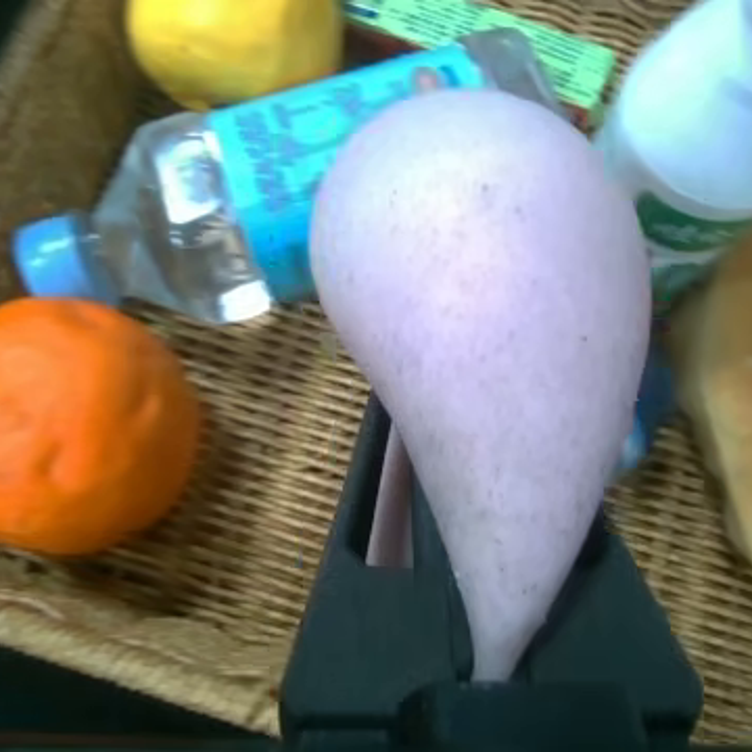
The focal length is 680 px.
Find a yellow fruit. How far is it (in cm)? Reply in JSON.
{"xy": [224, 51], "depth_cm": 20.5}
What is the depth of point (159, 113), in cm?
26.7
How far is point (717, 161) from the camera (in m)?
0.150
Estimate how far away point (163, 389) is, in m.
0.184
